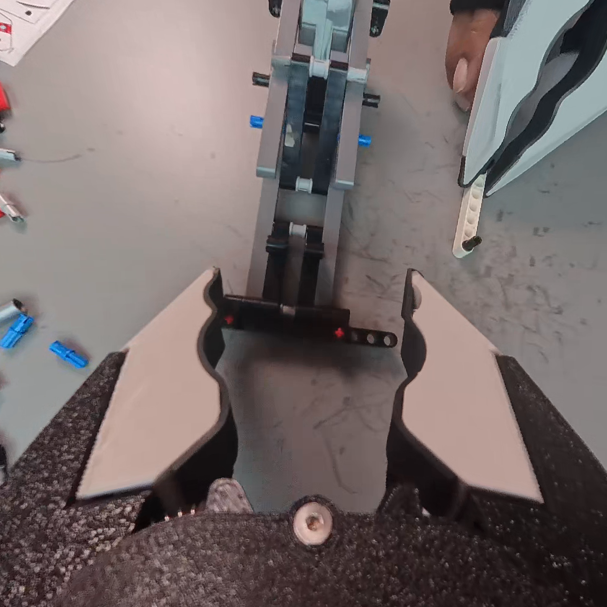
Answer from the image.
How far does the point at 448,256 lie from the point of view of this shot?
Approx. 0.179m
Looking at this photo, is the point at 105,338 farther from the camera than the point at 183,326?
Yep
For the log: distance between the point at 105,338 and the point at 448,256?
Approx. 0.175m
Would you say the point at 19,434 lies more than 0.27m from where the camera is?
Nope
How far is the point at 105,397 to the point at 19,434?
Approx. 0.104m
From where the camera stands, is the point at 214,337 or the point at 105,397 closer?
The point at 105,397
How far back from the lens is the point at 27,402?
Approx. 0.149m
